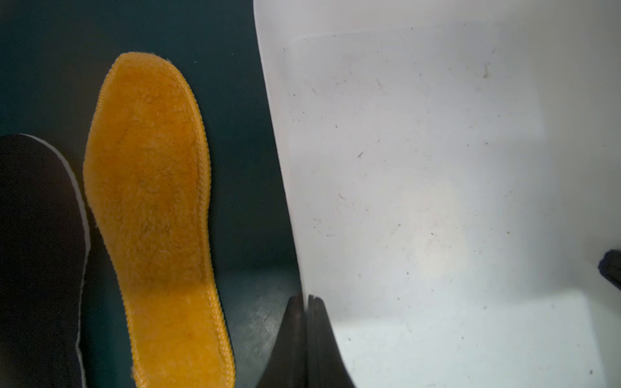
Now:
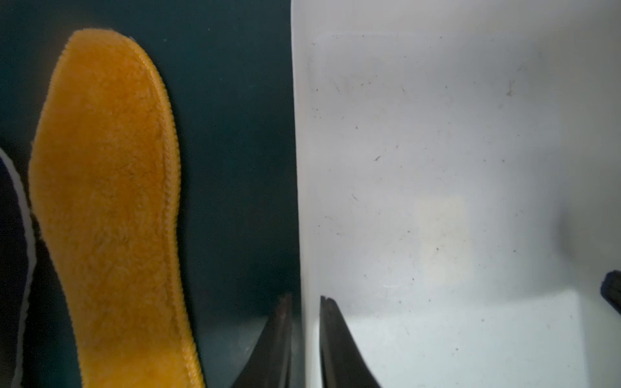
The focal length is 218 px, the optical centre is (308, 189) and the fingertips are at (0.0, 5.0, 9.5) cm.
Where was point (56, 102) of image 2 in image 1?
[106, 114]
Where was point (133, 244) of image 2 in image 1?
[173, 231]
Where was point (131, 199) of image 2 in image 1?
[171, 195]
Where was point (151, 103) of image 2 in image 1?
[187, 116]
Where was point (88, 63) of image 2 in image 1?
[134, 81]
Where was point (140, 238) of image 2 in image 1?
[179, 227]
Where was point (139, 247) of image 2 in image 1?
[178, 234]
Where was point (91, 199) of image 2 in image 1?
[137, 194]
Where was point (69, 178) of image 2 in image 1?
[118, 177]
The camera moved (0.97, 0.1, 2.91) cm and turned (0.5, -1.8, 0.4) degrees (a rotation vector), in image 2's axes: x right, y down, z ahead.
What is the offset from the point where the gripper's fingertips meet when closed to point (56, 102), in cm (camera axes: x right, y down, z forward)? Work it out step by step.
In image 1: (106, 114)
Lens distortion: small
Corrected for the turn = (106, 114) rotated by (-0.5, 1.8, -0.4) degrees = (118, 120)
Parallax in x = 118 - 56 = 62 px
Pixels from centre = 118 - 308 = -190 px
Depth = (focal length × move right - pixels from centre × move ahead) / parallax = (218 × 0.97 - (-190) × 2.91) / 62 = (211.46 - (-552.9)) / 62 = 764.36 / 62 = 12.3 cm
Right of the camera ≈ -14.3 cm
Down from the camera ≈ -4.6 cm
Offset = (right, down, depth) - fingertips = (-14.3, -4.6, 12.3) - (0.0, 5.0, 9.5) = (-14.3, -9.6, 2.8) cm
Would closing now pinch that exact spot? no
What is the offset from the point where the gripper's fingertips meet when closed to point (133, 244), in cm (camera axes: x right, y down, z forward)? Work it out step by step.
In image 1: (173, 231)
Lens distortion: small
Corrected for the turn = (173, 231) rotated by (-0.5, 1.8, -0.4) degrees = (182, 233)
Parallax in x = 182 - 133 = 49 px
Pixels from centre = 182 - 308 = -126 px
Depth = (focal length × move right - pixels from centre × move ahead) / parallax = (218 × 0.97 - (-126) × 2.91) / 49 = (211.46 - (-366.66)) / 49 = 578.12 / 49 = 11.8 cm
Right of the camera ≈ -9.5 cm
Down from the camera ≈ 2.8 cm
Offset = (right, down, depth) - fingertips = (-9.5, 2.8, 11.8) - (0.0, 5.0, 9.5) = (-9.5, -2.2, 2.3) cm
Would closing now pinch that exact spot? no
